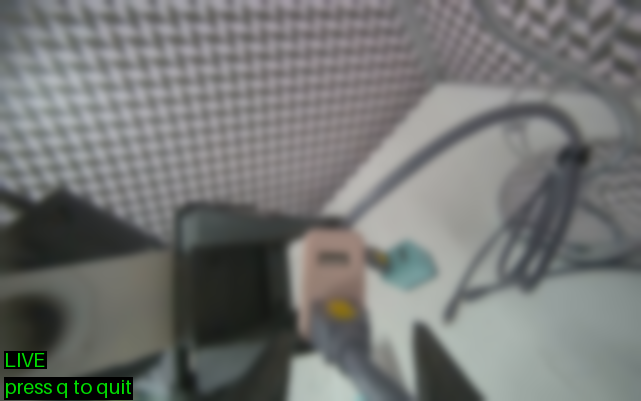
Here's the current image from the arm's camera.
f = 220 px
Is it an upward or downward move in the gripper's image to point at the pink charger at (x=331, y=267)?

Up

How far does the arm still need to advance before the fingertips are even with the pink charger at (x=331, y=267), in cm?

1.0 centimetres

